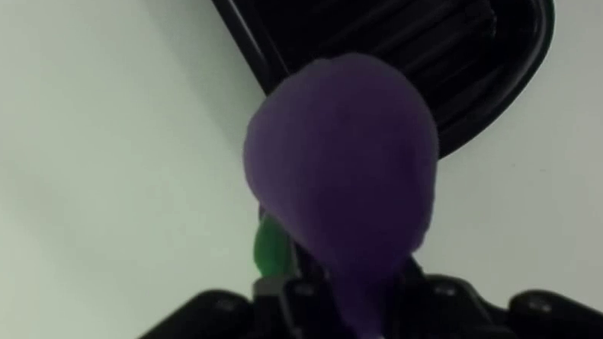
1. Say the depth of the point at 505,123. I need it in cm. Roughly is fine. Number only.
34
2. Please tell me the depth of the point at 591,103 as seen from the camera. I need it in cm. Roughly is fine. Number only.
36
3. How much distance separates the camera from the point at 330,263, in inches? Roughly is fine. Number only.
6
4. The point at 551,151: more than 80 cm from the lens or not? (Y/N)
N.
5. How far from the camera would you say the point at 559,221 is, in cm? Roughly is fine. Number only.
36
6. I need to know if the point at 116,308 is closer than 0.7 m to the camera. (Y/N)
Y.
